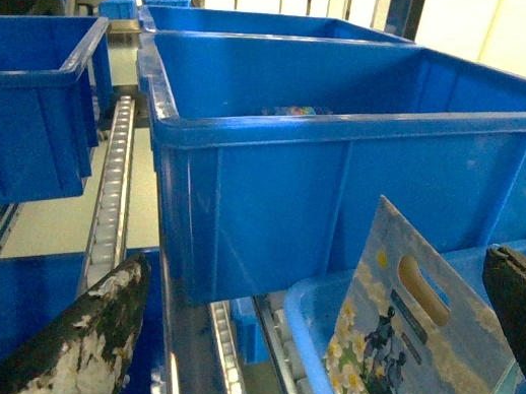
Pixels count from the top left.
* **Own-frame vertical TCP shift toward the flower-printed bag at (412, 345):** Down.
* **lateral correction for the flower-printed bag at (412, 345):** Right.
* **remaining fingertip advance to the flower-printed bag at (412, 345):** 7 cm.
